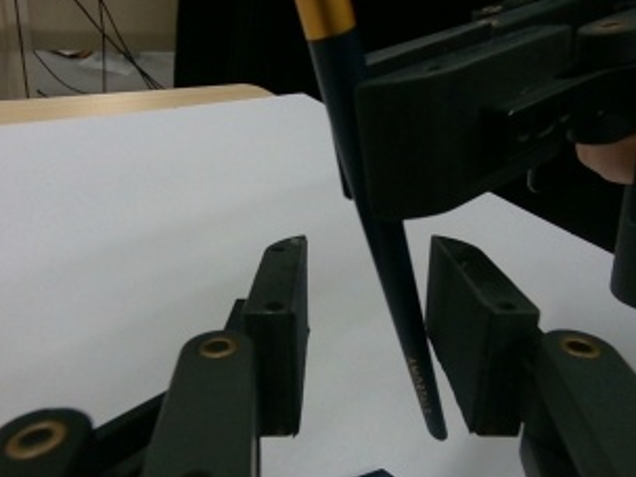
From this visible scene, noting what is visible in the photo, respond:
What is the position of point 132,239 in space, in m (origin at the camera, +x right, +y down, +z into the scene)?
(-0.117, 0.001, 0.291)

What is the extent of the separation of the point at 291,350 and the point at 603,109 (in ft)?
0.237

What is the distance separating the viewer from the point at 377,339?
26.6cm

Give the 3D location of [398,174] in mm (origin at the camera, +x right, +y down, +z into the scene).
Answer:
(13, -10, 74)

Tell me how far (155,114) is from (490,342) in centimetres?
44.6

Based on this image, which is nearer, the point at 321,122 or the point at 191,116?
the point at 191,116

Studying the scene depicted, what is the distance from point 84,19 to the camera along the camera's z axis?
1.532 meters

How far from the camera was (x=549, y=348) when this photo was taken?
69 millimetres

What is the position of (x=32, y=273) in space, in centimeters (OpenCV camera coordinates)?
(-15.3, 1.9, 24.8)

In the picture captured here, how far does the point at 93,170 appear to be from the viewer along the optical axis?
1.129ft

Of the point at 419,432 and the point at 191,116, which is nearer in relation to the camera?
the point at 419,432

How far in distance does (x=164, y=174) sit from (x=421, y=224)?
0.216m

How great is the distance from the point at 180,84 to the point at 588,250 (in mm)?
1353

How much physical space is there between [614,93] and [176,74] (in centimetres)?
153.3

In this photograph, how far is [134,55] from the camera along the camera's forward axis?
1.690 meters

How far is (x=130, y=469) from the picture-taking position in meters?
0.064

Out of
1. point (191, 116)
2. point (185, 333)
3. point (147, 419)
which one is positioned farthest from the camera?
point (191, 116)

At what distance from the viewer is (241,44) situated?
1343mm

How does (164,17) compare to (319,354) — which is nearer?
(319,354)

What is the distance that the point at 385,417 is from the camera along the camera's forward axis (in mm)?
224

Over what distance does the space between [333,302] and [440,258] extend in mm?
191

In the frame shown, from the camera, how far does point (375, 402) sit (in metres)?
0.230

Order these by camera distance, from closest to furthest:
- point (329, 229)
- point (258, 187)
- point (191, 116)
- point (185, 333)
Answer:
point (185, 333)
point (329, 229)
point (258, 187)
point (191, 116)
